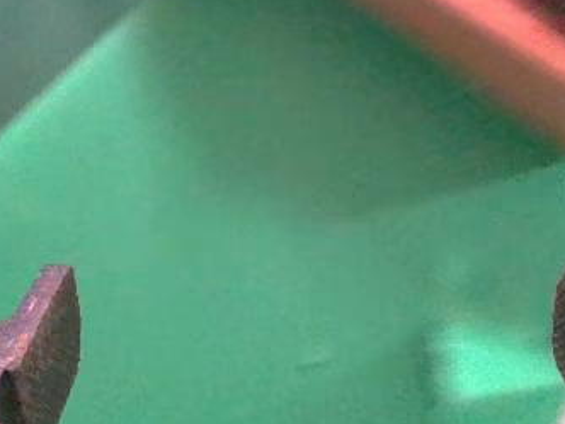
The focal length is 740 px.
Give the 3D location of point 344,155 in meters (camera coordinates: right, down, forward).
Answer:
(0.026, -0.024, 0.320)

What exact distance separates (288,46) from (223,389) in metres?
0.155

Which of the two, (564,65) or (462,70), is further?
(462,70)

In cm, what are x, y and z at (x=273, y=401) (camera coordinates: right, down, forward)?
(-0.4, 7.6, 29.6)

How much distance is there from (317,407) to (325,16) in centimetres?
17.3

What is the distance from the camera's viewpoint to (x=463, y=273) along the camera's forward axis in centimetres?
29.3

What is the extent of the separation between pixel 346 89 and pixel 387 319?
0.103m

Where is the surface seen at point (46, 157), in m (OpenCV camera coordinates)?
(-0.114, -0.026, 0.358)

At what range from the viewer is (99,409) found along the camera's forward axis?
1.025ft

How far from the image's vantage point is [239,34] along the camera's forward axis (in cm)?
34.9

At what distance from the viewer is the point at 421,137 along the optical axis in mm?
313

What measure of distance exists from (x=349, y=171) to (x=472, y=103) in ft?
0.190

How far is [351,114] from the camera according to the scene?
324 mm

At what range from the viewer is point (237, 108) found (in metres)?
0.339

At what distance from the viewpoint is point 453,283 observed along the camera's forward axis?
0.960 feet

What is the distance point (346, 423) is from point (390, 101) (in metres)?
0.136

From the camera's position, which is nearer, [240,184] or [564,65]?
[564,65]

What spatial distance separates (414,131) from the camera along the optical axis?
12.39 inches

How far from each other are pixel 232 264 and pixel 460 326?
0.098 meters

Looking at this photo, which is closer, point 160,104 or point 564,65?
point 564,65

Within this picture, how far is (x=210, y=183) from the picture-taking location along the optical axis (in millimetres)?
332
